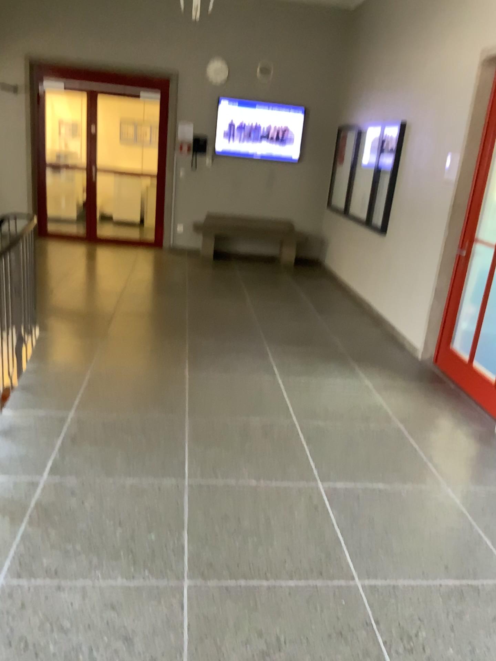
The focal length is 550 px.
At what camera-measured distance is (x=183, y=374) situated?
3.87 meters

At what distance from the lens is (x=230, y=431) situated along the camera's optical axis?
3.19 m

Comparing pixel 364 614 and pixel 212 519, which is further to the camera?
pixel 212 519

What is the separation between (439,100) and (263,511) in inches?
149

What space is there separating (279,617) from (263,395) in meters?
1.79

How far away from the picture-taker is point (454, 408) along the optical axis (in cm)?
379

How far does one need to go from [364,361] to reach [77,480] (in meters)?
2.56

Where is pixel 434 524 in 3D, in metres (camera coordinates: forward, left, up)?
(2.56, -0.86, -0.93)

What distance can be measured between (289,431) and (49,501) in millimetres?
1392

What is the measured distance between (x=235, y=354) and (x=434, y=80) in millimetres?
2910

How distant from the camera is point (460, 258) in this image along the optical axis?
447cm

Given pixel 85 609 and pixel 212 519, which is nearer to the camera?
pixel 85 609

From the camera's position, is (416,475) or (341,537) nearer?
(341,537)

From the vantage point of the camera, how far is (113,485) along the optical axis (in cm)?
261

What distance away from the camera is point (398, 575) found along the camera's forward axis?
2232mm

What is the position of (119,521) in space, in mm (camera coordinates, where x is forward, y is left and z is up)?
(2379, 551, -852)

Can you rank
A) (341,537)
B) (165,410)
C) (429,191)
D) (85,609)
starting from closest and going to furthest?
(85,609)
(341,537)
(165,410)
(429,191)

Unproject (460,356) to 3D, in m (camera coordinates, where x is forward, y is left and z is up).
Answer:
(4.32, -1.66, -0.26)

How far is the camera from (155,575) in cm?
211

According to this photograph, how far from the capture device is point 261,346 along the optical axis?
454 centimetres

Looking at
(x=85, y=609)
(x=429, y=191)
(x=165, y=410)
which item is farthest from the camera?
(x=429, y=191)

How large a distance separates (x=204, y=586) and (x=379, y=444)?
1491 mm

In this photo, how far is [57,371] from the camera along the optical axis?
3.71m
